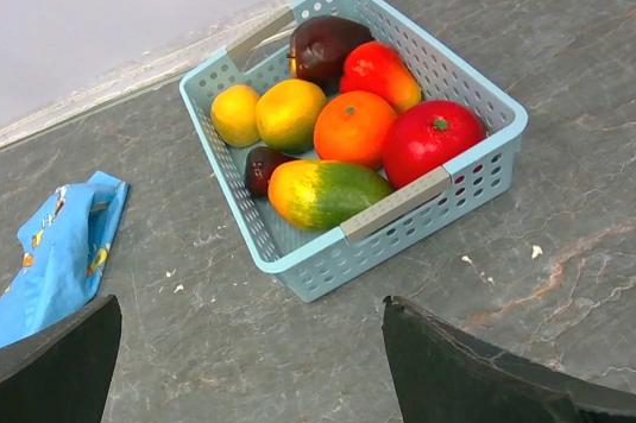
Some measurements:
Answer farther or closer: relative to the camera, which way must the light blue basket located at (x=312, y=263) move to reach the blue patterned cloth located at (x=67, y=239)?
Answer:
Farther
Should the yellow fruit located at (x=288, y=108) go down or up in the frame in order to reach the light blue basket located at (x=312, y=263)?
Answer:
Down
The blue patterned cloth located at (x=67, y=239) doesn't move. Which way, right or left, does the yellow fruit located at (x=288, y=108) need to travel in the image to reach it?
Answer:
Left
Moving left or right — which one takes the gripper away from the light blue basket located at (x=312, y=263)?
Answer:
Left
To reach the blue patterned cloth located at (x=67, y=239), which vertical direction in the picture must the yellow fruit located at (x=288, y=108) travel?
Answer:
Down
